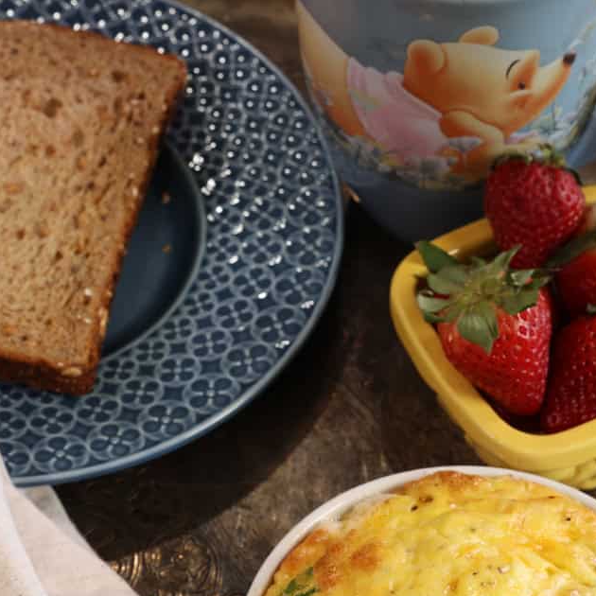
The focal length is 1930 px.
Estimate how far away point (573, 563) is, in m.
0.396
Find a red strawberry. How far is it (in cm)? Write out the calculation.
Pixel: (490, 324)
Endpoints: (427, 242), (540, 406)
Size in pixels = √((540 − 427)² + (406 − 242)²) = 199 px
Actual size ≈ 4.4 cm
Depth = focal length × actual size / size in pixels = 1930 × 4.4 / 199 = 42.7 cm
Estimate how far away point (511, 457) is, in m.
0.429
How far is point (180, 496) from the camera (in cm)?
46.4
